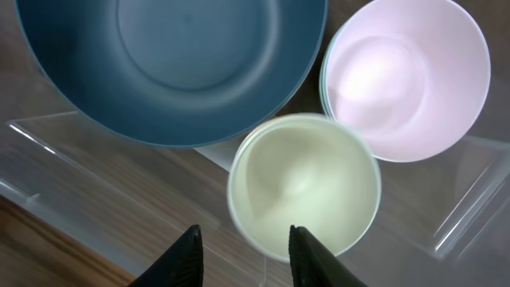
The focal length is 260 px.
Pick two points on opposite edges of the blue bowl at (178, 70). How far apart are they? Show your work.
Real size: about 17.2 cm
Edges: (46, 73), (307, 73)
Apparent size = 307 - 46 = 261 px
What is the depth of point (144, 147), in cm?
25.0
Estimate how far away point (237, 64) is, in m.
0.222
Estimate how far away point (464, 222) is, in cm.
27.4
